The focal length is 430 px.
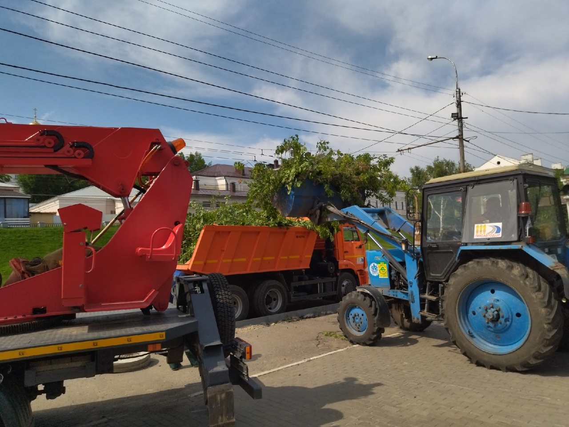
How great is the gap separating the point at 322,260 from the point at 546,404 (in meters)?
7.94

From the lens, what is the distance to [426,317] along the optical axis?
679 cm

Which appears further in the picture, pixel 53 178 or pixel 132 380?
pixel 53 178

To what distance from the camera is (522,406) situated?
177 inches

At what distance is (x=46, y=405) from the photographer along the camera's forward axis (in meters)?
5.18

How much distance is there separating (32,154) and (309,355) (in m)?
5.10

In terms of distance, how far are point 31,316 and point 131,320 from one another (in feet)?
2.90

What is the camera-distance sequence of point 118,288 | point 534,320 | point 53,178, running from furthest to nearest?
point 53,178 > point 534,320 > point 118,288

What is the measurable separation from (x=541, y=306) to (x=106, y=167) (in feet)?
17.0

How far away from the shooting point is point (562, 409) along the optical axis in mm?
4367

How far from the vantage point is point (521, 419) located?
422 cm

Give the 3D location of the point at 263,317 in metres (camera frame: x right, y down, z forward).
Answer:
(-0.47, 2.38, 9.79)

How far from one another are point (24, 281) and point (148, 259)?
3.46 feet

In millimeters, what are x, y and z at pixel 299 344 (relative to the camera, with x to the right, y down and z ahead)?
(279, 2383, 7770)

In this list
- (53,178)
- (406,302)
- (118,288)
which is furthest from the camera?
(53,178)

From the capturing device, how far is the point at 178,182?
4469 millimetres

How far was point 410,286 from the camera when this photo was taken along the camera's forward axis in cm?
707

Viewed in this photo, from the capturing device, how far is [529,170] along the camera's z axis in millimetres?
5902

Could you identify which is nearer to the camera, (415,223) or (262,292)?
(415,223)

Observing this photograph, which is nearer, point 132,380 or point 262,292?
point 132,380

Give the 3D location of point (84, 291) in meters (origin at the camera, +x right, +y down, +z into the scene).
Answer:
(-1.79, 0.69, 3.82)

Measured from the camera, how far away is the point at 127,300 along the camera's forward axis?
4.10m

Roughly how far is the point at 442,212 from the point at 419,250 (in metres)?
0.79
